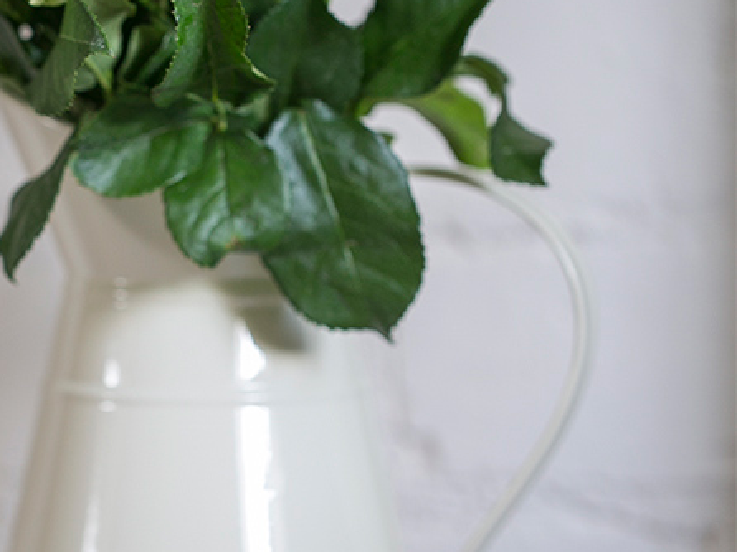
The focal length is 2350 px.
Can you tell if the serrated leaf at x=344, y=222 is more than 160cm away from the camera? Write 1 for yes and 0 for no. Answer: 0
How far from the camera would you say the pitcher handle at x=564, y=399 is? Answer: About 67.2cm from the camera.
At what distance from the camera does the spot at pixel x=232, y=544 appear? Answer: Roughly 63.7cm.
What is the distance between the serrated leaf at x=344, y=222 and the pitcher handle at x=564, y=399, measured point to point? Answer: Around 9.5cm.
